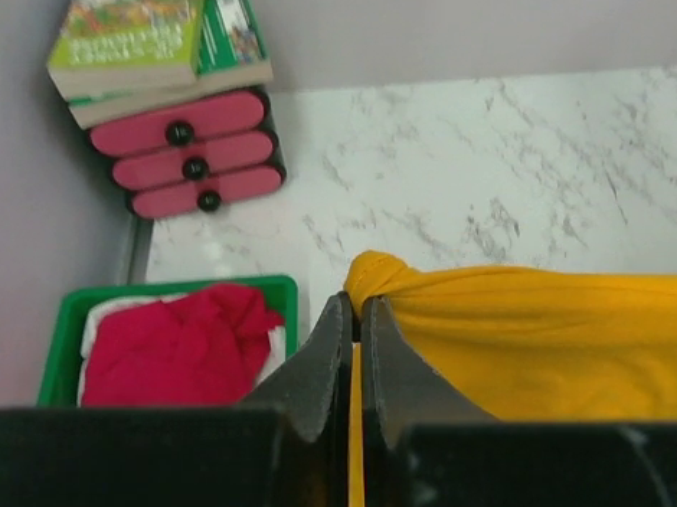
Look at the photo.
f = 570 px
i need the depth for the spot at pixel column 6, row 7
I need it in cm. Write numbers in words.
fifty-two centimetres
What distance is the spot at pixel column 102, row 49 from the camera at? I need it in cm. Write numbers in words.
fifty-four centimetres
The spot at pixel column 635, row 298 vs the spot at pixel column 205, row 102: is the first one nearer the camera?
yes
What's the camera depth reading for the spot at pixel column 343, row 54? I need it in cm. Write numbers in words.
seventy-seven centimetres
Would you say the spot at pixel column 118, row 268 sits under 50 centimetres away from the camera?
no
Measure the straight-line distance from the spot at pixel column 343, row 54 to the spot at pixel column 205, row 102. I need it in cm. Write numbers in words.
twenty-seven centimetres
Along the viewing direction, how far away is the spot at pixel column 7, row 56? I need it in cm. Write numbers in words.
fifty-two centimetres
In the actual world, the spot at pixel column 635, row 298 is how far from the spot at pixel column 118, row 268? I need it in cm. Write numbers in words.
sixty-five centimetres
